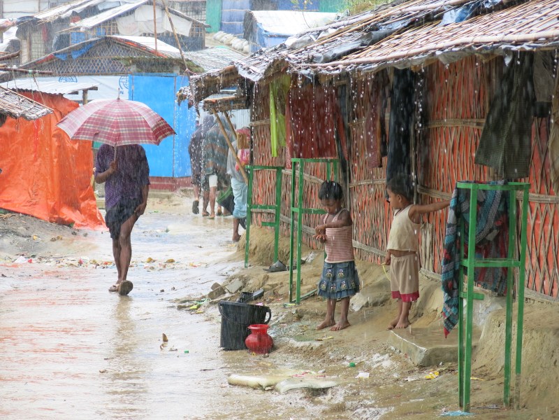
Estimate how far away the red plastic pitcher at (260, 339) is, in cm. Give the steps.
Endpoints: (259, 324), (259, 354)
Actual size ≈ 27.5 cm
Size in the image = 354 - 324 = 30 px
Focal length ≈ 1580 px
Distance from the camera = focal length * actual size / size in the image = 1580 * 27.5 / 30 = 1448.3 cm
